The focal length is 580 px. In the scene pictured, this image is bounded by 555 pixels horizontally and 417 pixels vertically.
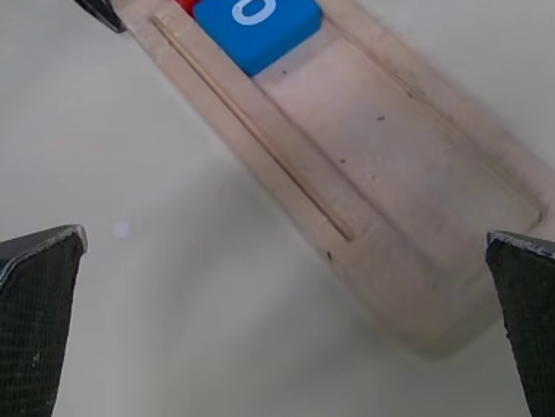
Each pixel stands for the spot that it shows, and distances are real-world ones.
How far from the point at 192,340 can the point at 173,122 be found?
7.2 centimetres

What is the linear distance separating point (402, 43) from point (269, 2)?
4.5cm

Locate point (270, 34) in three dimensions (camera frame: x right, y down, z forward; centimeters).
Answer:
(-0.2, -5.5, 18.3)

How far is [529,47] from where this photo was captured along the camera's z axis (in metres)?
0.17

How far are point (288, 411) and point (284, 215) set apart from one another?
0.05 meters

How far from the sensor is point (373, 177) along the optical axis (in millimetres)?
161

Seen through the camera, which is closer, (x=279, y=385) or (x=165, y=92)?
(x=279, y=385)

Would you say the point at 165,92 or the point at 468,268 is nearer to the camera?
the point at 468,268

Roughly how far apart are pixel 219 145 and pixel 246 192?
0.02 m

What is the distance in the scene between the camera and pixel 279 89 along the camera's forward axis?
0.588 feet

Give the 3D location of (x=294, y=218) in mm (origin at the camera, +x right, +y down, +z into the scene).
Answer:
(4, 3, 162)

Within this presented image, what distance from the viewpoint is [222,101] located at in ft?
0.59

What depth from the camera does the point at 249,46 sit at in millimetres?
182

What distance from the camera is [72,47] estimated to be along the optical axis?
206mm

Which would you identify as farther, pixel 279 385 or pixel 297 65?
pixel 297 65

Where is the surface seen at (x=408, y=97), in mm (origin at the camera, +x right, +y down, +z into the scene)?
(38, -32, 169)

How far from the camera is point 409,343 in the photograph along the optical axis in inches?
5.56

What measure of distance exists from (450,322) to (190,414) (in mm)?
68

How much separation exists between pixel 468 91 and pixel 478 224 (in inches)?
1.61

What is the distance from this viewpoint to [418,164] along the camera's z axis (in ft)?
0.52

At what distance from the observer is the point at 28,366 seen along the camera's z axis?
0.07m
